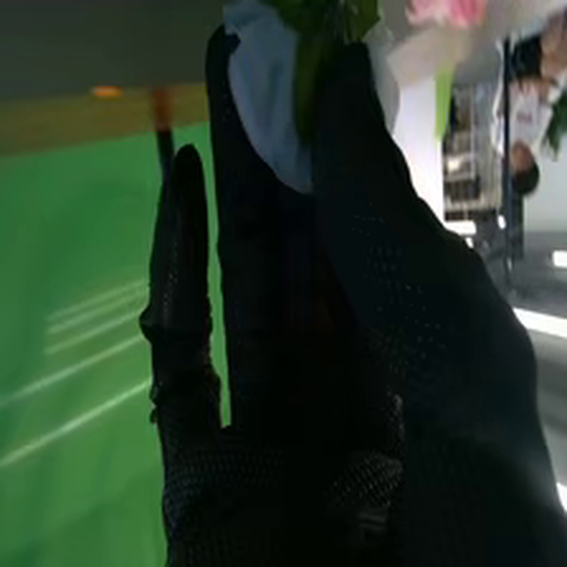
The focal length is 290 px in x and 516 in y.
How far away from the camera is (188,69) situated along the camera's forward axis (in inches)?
9.21

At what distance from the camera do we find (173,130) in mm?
386

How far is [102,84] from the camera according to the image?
8.51 inches

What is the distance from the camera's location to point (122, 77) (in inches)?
8.58
